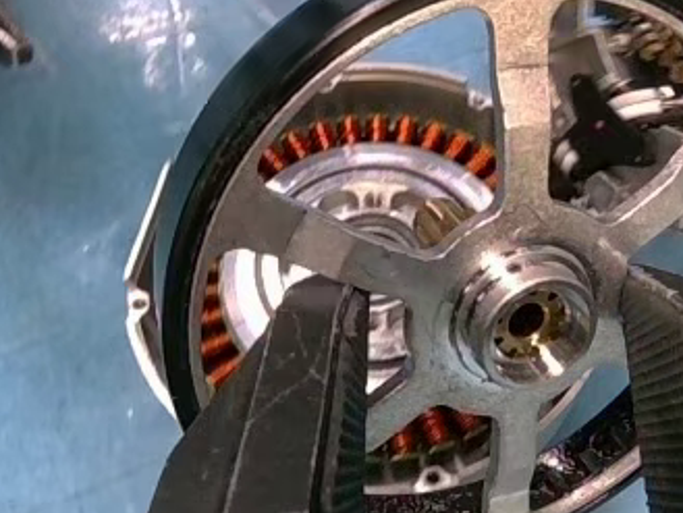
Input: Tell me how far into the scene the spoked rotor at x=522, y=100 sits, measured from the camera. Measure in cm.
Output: 8.7
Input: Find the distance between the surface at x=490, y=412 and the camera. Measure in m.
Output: 0.105
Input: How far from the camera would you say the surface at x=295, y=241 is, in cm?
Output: 9.2
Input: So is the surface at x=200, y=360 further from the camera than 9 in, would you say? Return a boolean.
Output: False
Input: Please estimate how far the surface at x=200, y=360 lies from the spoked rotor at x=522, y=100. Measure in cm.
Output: 4.7
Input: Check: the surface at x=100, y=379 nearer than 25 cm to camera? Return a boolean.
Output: True
